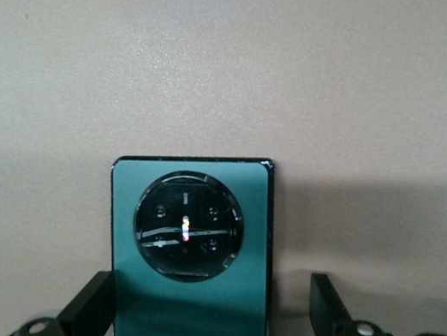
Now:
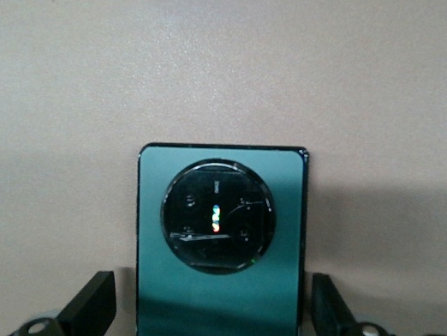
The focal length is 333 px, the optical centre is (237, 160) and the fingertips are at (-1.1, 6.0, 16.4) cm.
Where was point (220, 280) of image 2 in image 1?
[191, 287]
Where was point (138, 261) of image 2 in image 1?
[113, 270]
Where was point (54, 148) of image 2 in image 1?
[31, 162]
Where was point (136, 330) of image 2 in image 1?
[113, 331]
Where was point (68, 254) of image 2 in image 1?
[50, 260]
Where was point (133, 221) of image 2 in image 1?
[108, 231]
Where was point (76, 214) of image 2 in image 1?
[55, 225]
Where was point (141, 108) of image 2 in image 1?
[115, 122]
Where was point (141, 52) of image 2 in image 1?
[113, 68]
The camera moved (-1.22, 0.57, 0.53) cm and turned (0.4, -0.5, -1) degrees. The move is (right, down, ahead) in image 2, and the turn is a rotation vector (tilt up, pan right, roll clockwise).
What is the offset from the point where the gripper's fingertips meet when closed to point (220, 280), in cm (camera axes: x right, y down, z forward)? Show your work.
Match in image 1: (191, 287)
Lens distortion: small
With the camera's turn undone = (191, 287) rotated by (-0.4, 0.5, 1) degrees = (192, 289)
Shift in x = 192 - 220 = -28 px
Pixels from centre = 192 - 237 = -45 px
Depth = (focal length × move right - pixels from centre × move ahead) / shift = (333 × (-1.22) - (-45) × 0.53) / (-28) = (-406.26 - (-23.85)) / (-28) = -382.41 / (-28) = 13.7 cm
Right of the camera = (x - centre x) × depth / focal length = (220 - 237) × 13.7 / 333 = -0.7 cm
Down from the camera = (y - centre y) × depth / focal length = (280 - 160) × 13.7 / 333 = 4.9 cm
Offset = (right, down, depth) - fingertips = (-0.7, 4.9, 13.7) - (-1.1, 6.0, 16.4) = (0.4, -1.1, -2.7) cm
Between the fingers? maybe
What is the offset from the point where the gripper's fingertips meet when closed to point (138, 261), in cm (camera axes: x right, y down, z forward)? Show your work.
Match in image 1: (113, 270)
Lens distortion: small
With the camera's turn undone = (113, 270) rotated by (-0.4, 0.5, 1) degrees = (114, 270)
Shift in x = 114 - 138 = -24 px
Pixels from centre = 114 - 237 = -123 px
Depth = (focal length × move right - pixels from centre × move ahead) / shift = (333 × (-1.22) - (-123) × 0.53) / (-24) = (-406.26 - (-65.19)) / (-24) = -341.07 / (-24) = 14.2 cm
Right of the camera = (x - centre x) × depth / focal length = (138 - 237) × 14.2 / 333 = -4.2 cm
Down from the camera = (y - centre y) × depth / focal length = (261 - 160) × 14.2 / 333 = 4.3 cm
Offset = (right, down, depth) - fingertips = (-4.2, 4.3, 14.2) - (-1.1, 6.0, 16.4) = (-3.1, -1.7, -2.2) cm
Between the fingers? no
